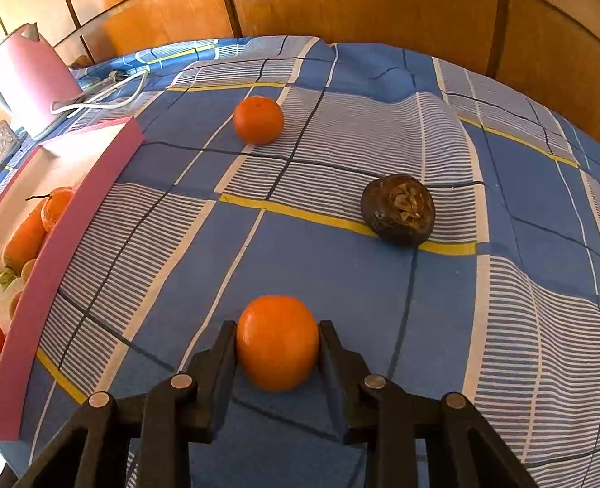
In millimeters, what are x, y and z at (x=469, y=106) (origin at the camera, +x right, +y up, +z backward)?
(179, 142, -224)

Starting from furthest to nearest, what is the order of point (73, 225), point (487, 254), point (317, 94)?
1. point (317, 94)
2. point (73, 225)
3. point (487, 254)

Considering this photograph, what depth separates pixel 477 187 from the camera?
0.149 m

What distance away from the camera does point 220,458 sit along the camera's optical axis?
91 mm

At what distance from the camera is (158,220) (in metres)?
0.172

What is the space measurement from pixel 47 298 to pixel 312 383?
184mm

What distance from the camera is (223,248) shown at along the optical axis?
156mm

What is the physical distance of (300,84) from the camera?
0.252 meters

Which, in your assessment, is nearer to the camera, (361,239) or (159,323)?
(159,323)

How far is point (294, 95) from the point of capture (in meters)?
0.243

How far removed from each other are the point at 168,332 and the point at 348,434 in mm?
104

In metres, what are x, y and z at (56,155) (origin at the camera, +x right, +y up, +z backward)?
(-0.310, 0.120, -0.243)

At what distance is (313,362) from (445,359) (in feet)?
0.213

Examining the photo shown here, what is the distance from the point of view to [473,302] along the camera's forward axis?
0.402 feet

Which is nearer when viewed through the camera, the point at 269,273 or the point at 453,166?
the point at 269,273

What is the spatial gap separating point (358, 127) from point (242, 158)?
9.6 cm

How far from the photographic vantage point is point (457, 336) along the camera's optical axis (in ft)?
0.380

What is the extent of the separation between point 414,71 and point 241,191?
0.812 ft

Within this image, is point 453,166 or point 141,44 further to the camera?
point 141,44

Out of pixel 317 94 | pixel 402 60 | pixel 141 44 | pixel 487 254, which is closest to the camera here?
pixel 487 254

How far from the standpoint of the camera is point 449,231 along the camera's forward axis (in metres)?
0.149

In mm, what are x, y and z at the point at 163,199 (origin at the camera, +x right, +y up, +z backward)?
(-98, 33, -183)

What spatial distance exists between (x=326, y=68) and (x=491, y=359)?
29.2 centimetres
